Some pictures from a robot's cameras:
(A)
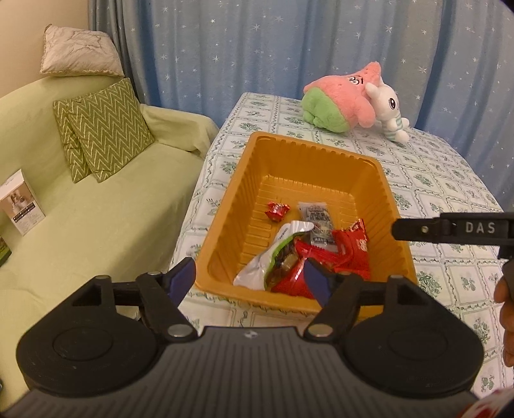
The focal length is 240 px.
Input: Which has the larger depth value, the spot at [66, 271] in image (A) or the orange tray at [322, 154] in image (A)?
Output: The spot at [66, 271] in image (A)
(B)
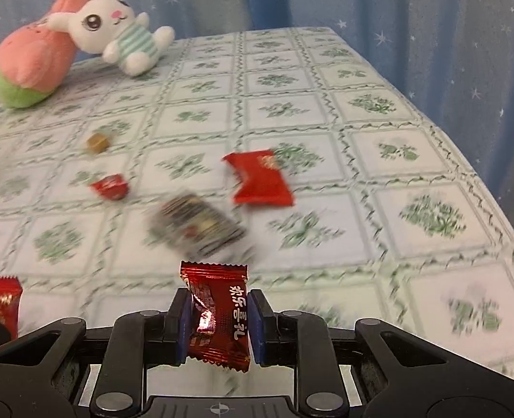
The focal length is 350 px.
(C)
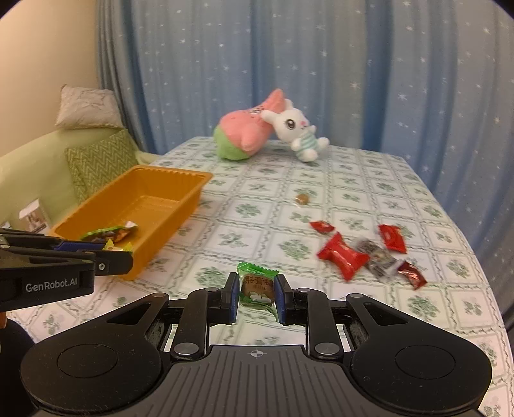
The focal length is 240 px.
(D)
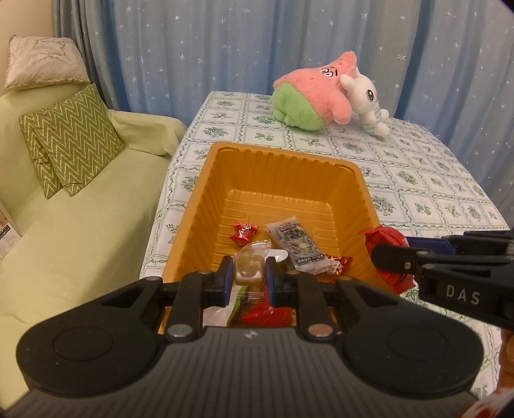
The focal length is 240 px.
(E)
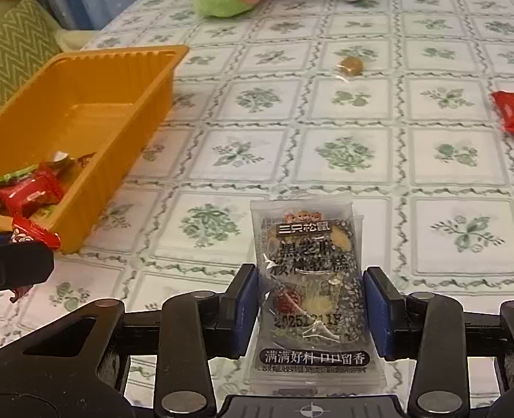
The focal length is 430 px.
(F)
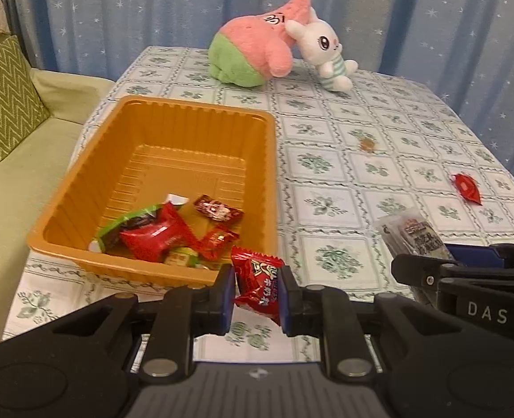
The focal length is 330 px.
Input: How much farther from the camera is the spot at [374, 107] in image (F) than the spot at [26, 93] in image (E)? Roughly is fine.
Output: 18 cm
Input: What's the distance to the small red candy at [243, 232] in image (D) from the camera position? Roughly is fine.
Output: 28 cm
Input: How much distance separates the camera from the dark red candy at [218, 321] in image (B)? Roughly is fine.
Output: 13 cm
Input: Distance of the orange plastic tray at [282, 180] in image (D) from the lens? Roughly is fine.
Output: 35 cm
